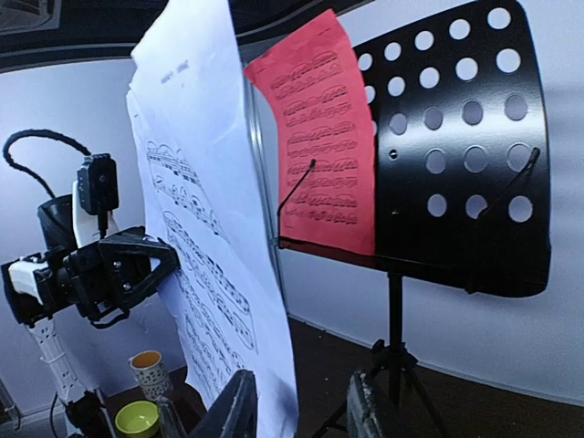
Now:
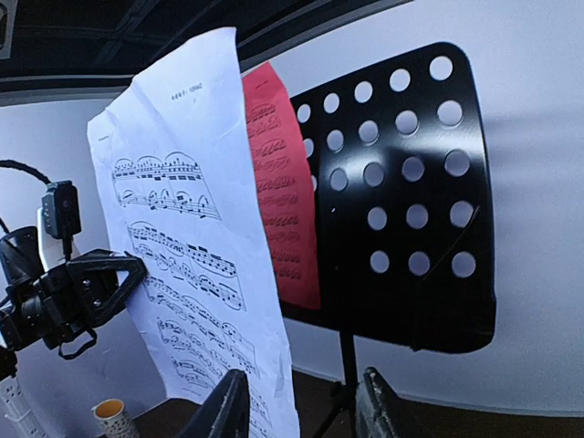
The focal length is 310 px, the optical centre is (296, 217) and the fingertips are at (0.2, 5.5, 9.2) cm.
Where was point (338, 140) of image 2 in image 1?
[400, 87]
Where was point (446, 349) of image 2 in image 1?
[501, 293]
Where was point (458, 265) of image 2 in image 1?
[515, 210]
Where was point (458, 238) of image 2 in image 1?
[515, 182]
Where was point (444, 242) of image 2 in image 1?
[501, 186]
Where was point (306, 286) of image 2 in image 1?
[361, 231]
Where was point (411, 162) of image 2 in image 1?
[470, 107]
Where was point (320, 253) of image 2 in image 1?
[378, 197]
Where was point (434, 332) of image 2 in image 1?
[489, 276]
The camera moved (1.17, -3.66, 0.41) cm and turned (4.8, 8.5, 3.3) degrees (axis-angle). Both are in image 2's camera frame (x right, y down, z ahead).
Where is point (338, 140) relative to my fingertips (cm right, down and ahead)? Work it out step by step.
Match in image 1: (400, 87)
Lens distortion: too large to triangulate
Depth ≈ 31.1 cm
Right of the camera ≈ 4.4 cm
Down from the camera ≈ -7.8 cm
Offset = (right, down, depth) - fingertips = (4.4, -7.8, 31.1) - (0.2, 5.5, 9.2) = (4.2, -13.3, 21.9) cm
If I closed now, would that point be between the fingertips? no
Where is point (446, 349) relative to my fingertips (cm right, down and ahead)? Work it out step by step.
Match in image 1: (501, 293)
Lens distortion: too large to triangulate
Depth ≈ 22.2 cm
Right of the camera ≈ 12.5 cm
Down from the camera ≈ 11.0 cm
Offset = (right, down, depth) - fingertips = (12.5, 11.0, 22.2) - (0.2, 5.5, 9.2) = (12.3, 5.5, 13.0) cm
If I closed now, would that point be between the fingertips? no
